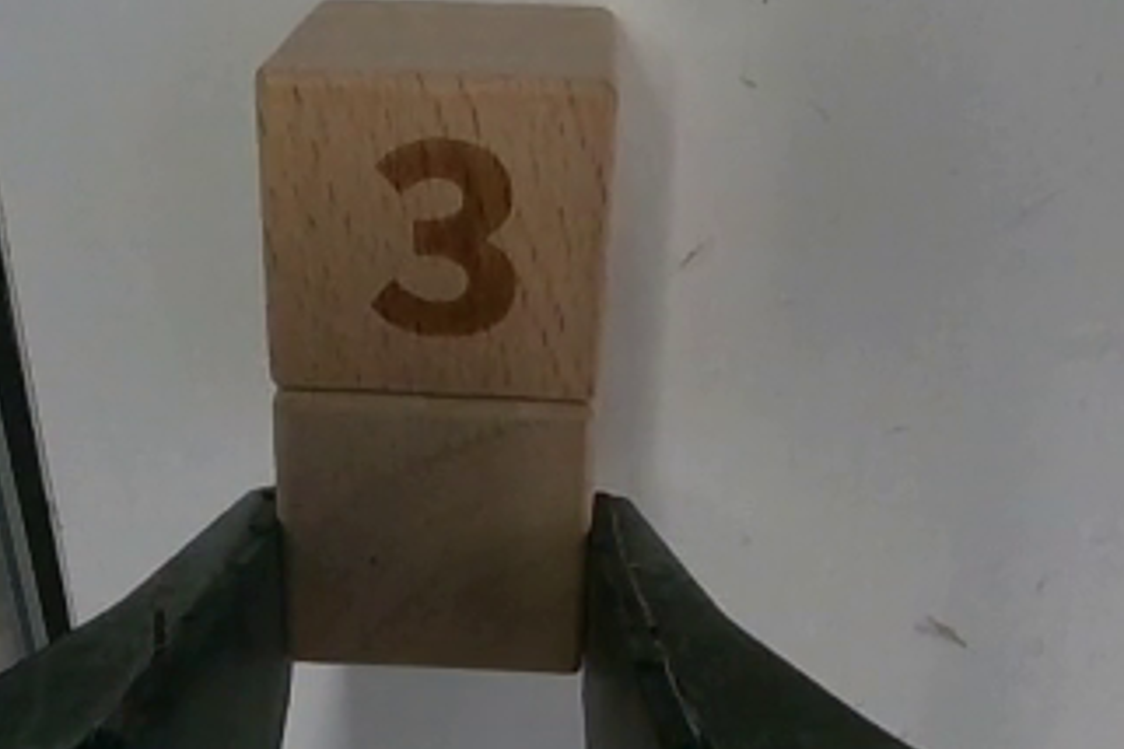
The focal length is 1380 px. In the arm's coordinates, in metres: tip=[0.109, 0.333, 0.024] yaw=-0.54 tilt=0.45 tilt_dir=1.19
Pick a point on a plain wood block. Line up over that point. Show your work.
Plain wood block: at (428, 495)
Going straight down, the gripper lands at: (437, 523)
Offset right in the image ~ 0.002 m
Offset up in the image ~ 0.013 m
Image right, in the arm's axes = (cos(yaw), sin(yaw)) = (cos(-0.54), sin(-0.54)) = (0.858, -0.514)
Image up, in the arm's axes = (-sin(yaw), cos(yaw)) = (0.514, 0.858)
Move = offset right * image right + offset up * image up = 0.002 * (0.858, -0.514) + 0.013 * (0.514, 0.858) = (0.008, 0.010) m
Target = tip + move = (0.109, 0.333) + (0.008, 0.010) = (0.117, 0.343) m
Distance to move = sqrt(0.008**2 + 0.010**2) = 0.013 m
Lined up already (within 0.02 m)? 0.013 < 0.02, so yes
